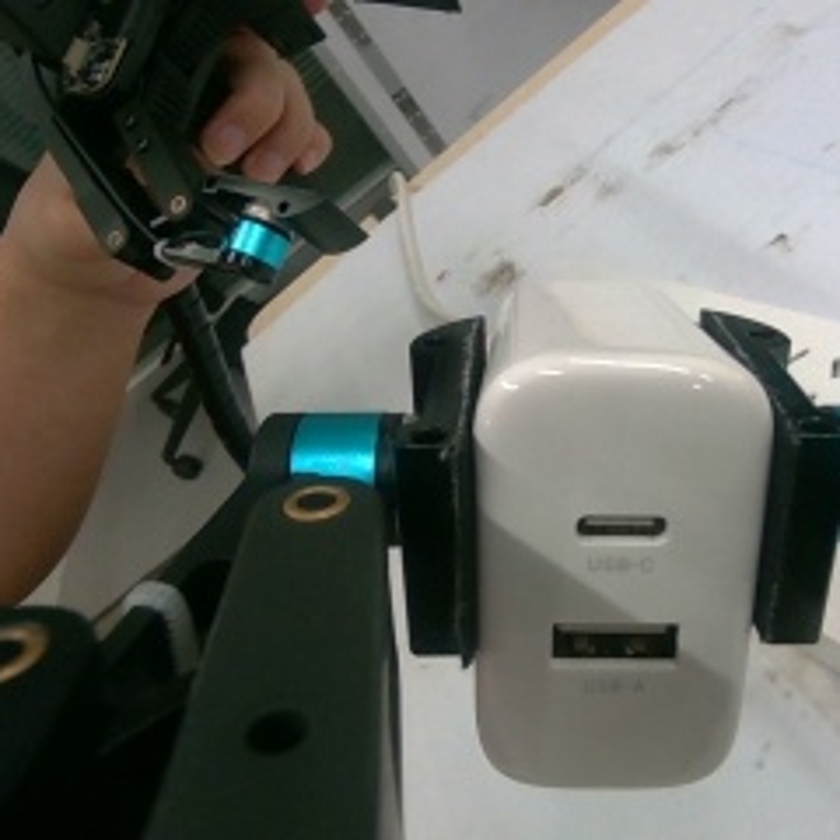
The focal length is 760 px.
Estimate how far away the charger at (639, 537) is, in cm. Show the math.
Real size ≈ 3.1 cm
Opposite edges: (482, 535), (762, 539)
Size in the image = √((762 − 482)² + (539 − 535)²) = 280 px
Depth = focal length × real size ÷ size in the image = 760 × 3.1 ÷ 280 = 8.4 cm
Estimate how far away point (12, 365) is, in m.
0.33
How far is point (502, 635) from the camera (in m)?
0.09
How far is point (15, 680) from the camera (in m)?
0.05
